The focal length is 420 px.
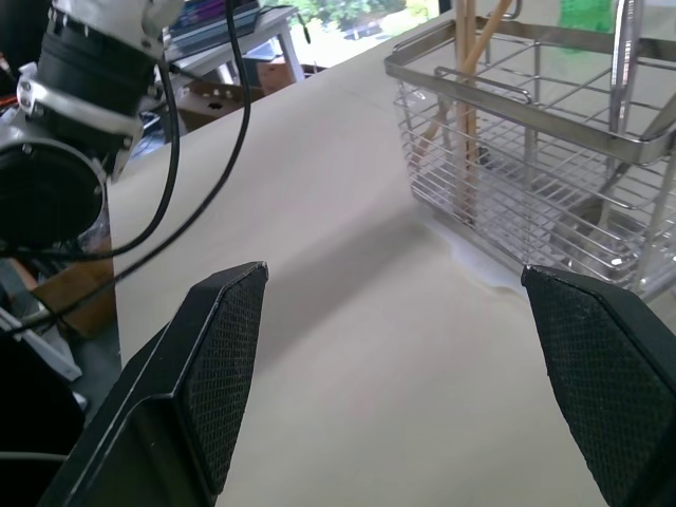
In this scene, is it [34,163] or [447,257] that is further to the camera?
[447,257]

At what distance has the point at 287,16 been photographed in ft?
3.926

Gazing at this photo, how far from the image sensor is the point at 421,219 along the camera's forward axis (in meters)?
0.372

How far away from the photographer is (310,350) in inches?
11.81

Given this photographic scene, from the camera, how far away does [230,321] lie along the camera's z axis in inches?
2.92

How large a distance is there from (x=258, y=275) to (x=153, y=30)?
20.9 cm

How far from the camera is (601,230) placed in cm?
23.3

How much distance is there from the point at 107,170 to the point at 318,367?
186 millimetres

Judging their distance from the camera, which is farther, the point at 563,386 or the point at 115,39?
the point at 115,39

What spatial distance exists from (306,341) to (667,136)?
0.236 m

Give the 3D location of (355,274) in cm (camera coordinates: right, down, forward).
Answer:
(2.0, 1.8, 34.6)

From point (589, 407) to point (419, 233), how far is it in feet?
0.958

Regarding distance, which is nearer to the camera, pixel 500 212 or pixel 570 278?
pixel 570 278

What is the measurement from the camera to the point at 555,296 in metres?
0.085

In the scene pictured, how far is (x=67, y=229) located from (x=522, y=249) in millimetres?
291

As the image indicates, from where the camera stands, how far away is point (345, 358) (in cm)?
28.6

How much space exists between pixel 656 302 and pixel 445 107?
178 millimetres

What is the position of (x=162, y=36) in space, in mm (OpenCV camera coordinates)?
(-98, -125, 239)

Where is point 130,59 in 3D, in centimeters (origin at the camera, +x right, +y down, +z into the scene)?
(-11.3, -10.9, 23.2)

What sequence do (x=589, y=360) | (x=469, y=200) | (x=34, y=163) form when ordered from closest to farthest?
(x=589, y=360) → (x=34, y=163) → (x=469, y=200)

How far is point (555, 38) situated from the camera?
0.254 meters

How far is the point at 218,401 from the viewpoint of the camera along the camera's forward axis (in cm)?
6.8

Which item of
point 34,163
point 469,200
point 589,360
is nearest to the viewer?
point 589,360
